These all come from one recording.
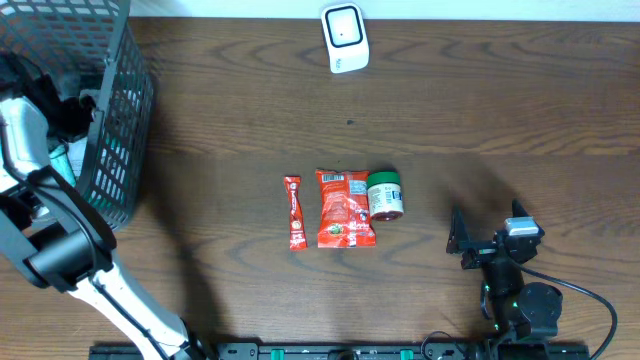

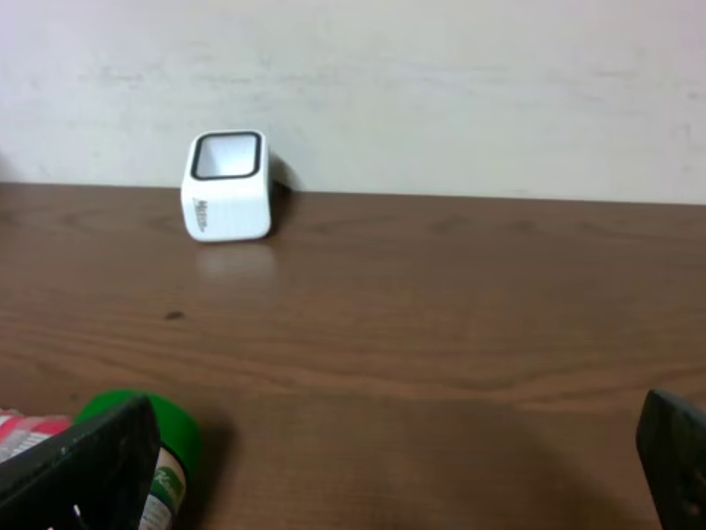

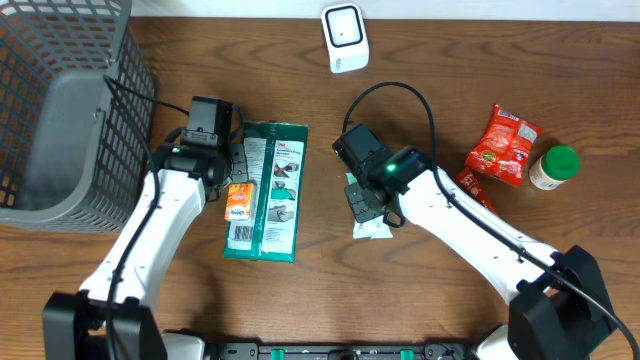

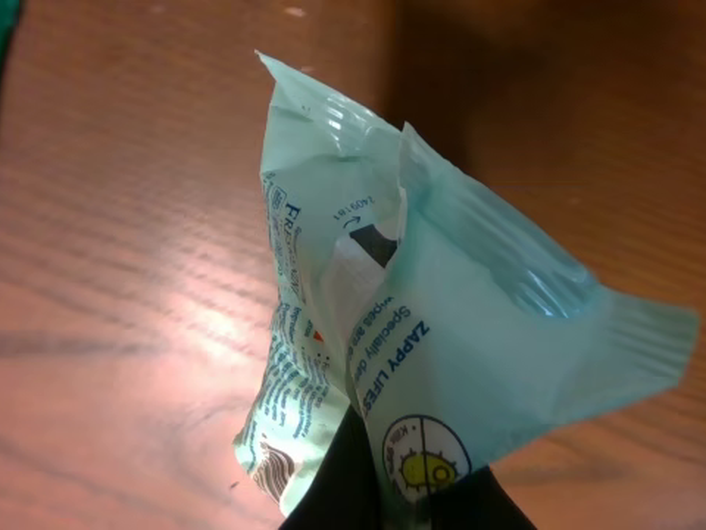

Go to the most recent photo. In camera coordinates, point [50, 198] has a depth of 0.174 meters.
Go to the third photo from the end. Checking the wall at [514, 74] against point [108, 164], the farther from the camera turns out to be point [108, 164].
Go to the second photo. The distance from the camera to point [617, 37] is 0.474 meters.
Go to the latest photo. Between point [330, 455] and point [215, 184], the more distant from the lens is point [215, 184].
